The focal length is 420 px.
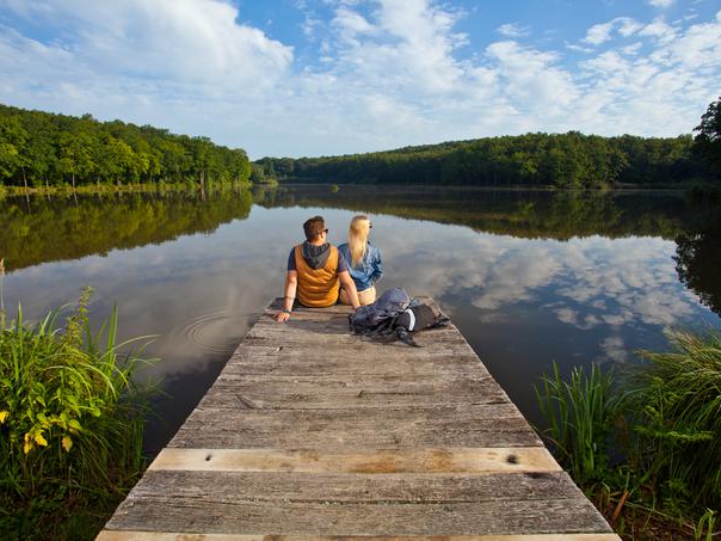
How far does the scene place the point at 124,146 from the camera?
67166mm

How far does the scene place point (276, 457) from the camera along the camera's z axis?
2620mm

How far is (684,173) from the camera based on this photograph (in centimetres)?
8064

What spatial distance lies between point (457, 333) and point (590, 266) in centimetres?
1034

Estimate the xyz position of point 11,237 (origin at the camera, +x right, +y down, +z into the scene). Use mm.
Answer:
(-14696, -1404, 17241)

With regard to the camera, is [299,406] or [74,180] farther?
[74,180]

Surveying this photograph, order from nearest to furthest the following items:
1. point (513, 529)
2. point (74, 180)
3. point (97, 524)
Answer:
point (513, 529) → point (97, 524) → point (74, 180)

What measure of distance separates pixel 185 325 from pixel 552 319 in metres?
6.98

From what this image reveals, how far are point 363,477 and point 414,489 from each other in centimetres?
30

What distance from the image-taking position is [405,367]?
13.5ft

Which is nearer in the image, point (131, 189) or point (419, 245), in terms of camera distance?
point (419, 245)

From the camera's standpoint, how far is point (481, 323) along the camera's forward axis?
8090 mm

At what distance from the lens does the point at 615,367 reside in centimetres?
623

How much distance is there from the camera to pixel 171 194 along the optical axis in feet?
214

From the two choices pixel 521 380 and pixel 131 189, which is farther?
pixel 131 189

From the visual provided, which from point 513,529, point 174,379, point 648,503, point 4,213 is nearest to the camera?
point 513,529

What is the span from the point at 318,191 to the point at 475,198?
1386 inches

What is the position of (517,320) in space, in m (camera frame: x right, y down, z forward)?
(2.99, 0.96, 8.25)

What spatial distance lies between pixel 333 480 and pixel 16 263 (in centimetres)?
1486

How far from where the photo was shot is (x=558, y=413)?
5057 millimetres

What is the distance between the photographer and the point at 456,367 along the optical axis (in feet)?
13.5

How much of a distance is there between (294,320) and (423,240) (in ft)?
43.0

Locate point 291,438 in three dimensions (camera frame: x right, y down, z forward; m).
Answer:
(-0.47, 1.14, 2.85)
